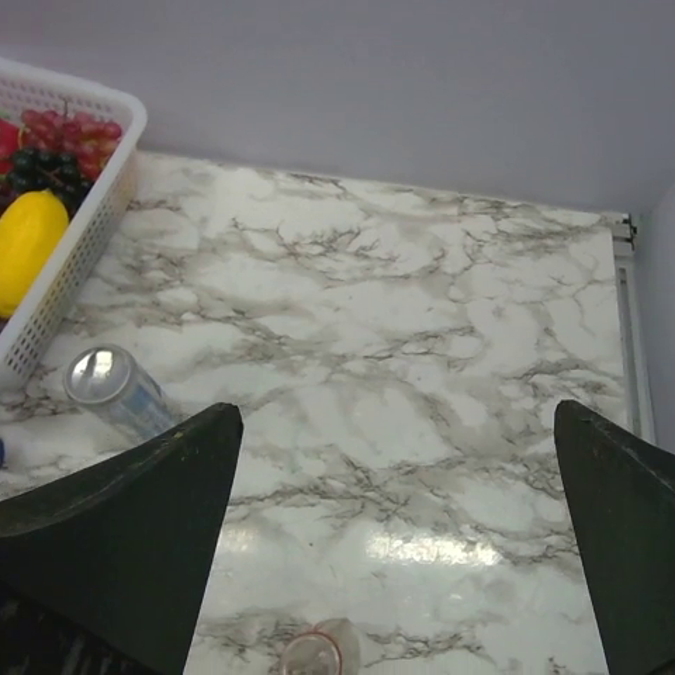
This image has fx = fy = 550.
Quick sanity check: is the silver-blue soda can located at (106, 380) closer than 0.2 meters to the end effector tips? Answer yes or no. No.
